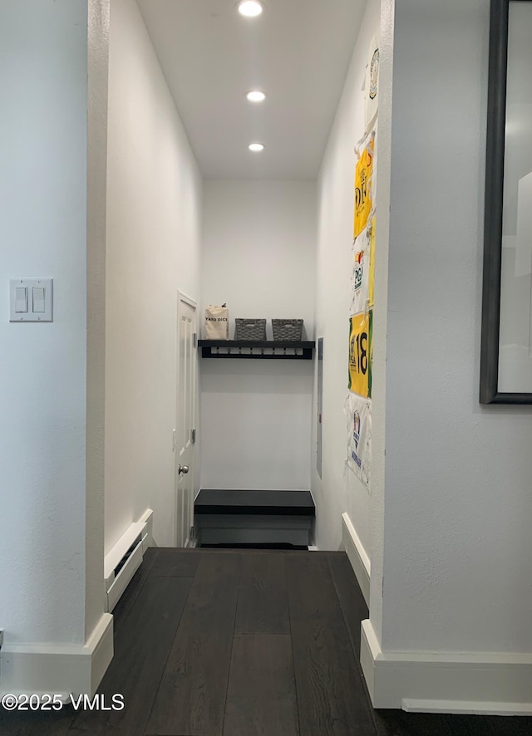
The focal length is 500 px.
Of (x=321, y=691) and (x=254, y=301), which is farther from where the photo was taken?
(x=254, y=301)

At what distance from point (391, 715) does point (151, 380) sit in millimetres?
1799

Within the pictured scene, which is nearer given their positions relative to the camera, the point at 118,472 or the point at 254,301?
the point at 118,472

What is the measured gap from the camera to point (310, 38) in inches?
98.1

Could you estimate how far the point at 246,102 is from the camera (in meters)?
3.17

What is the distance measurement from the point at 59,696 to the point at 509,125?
6.15ft

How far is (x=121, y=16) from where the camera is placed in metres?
2.04

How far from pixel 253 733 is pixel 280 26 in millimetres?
2794

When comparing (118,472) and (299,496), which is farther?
(299,496)

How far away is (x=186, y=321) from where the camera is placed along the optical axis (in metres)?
3.78

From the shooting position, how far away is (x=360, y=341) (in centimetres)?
217

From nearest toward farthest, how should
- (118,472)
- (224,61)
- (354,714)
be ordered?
(354,714) → (118,472) → (224,61)

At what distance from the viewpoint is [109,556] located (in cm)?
186

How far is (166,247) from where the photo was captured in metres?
2.96

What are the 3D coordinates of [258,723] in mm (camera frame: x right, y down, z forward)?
(-20, 882, 1242)

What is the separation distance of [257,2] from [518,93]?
1494 mm

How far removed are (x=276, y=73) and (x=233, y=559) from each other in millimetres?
2578

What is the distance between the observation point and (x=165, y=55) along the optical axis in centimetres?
267

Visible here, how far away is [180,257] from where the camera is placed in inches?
136

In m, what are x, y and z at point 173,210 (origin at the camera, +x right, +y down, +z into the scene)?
(-0.59, -1.00, 3.17)

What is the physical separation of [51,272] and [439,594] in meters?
1.33

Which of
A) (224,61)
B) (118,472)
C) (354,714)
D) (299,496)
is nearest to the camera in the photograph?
(354,714)

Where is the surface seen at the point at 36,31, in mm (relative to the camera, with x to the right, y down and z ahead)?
(-598, -881, 1308)
